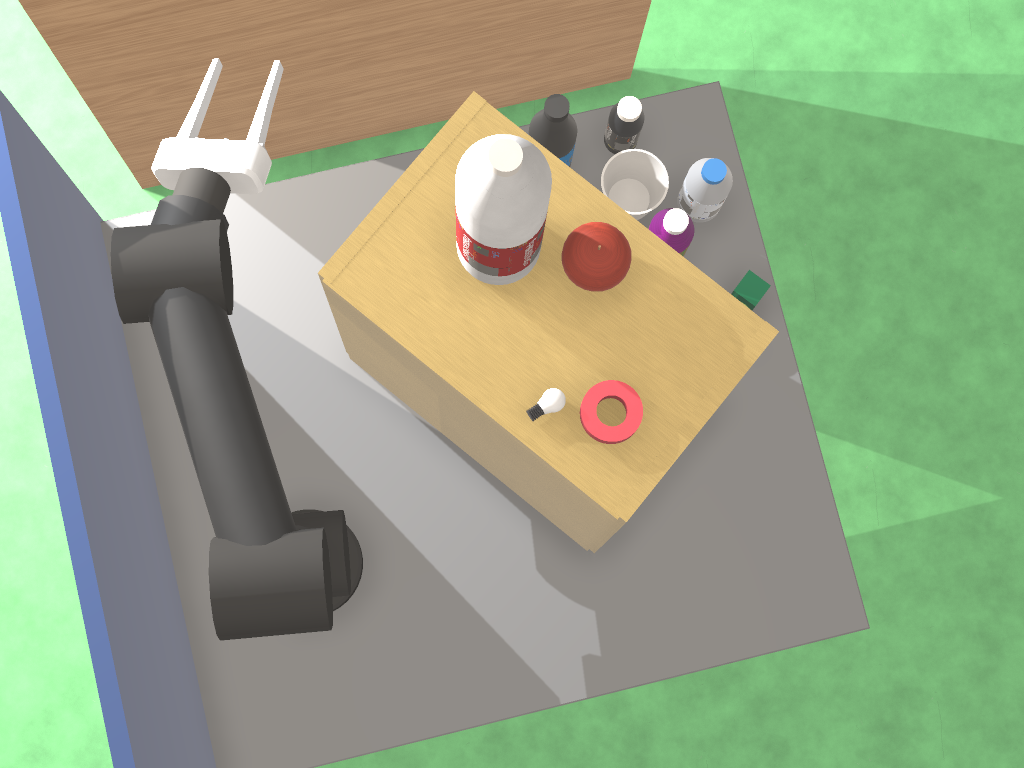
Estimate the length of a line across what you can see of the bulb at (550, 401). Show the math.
Real size ~ 4.2 cm
Edge pixels: (532, 420), (561, 391)
Size in the image = sqrt((561 - 532)**2 + (420 - 391)**2) = 41 px
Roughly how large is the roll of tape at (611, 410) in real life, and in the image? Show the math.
Real size ~ 6.4 cm
Edge pixels: (611, 380), (611, 443)
Size in the image = 443 - 380 = 63 px
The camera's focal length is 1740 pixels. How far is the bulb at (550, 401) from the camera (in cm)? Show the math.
Depth = focal length * real size / size in the image = 1740 * 4.2 / 41 = 178.2 cm
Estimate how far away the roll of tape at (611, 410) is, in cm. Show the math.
Depth = focal length * real size / size in the image = 1740 * 6.4 / 63 = 176.8 cm
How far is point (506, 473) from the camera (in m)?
2.097
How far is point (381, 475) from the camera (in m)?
2.207
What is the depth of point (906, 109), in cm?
303.5
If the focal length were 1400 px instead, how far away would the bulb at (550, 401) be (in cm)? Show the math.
Depth = focal length * real size / size in the image = 1400 * 4.2 / 41 = 143.4 cm
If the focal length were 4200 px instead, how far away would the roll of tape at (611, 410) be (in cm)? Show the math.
Depth = focal length * real size / size in the image = 4200 * 6.4 / 63 = 426.7 cm
